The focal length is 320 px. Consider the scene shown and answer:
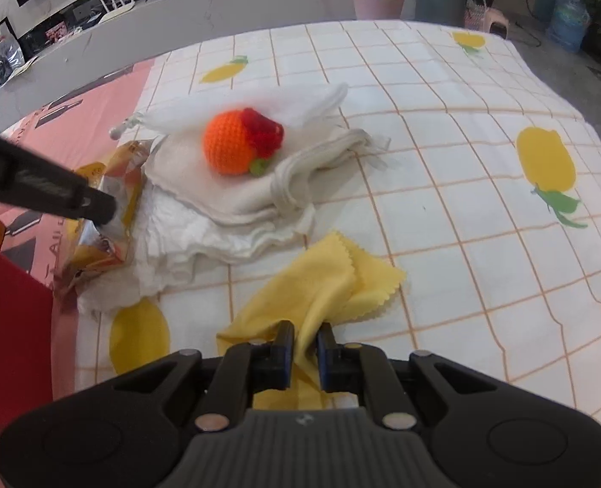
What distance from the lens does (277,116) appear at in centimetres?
17.1

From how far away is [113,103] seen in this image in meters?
0.321

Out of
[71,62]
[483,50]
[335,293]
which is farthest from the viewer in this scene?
[71,62]

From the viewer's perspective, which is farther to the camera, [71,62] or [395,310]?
[71,62]

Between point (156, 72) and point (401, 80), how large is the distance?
30.4 centimetres

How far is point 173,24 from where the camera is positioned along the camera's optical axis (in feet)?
3.834

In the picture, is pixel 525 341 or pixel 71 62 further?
pixel 71 62

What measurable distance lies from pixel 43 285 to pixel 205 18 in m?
1.503

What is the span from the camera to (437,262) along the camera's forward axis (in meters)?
0.182

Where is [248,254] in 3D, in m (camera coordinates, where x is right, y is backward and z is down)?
(-0.031, -0.188, 0.006)

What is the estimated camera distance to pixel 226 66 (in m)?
0.327

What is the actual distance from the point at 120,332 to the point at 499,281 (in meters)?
0.242

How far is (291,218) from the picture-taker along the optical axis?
19.3cm

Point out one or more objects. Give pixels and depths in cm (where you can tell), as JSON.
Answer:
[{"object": "crumpled white cloth", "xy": [191, 240], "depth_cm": 17.9}, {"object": "sheer white pouch", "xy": [260, 103], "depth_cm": 17.6}, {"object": "yellow cloth", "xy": [333, 283], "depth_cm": 14.0}, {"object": "red box", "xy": [4, 309]}, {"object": "folded beige towel", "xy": [243, 188], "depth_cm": 18.9}]

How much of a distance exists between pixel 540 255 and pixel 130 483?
0.791 ft

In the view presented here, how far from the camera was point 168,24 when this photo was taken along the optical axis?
116.1 centimetres

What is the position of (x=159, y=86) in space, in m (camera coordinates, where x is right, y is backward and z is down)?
(-0.171, -0.324, -0.190)

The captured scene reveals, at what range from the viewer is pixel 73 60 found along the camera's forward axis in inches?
45.08
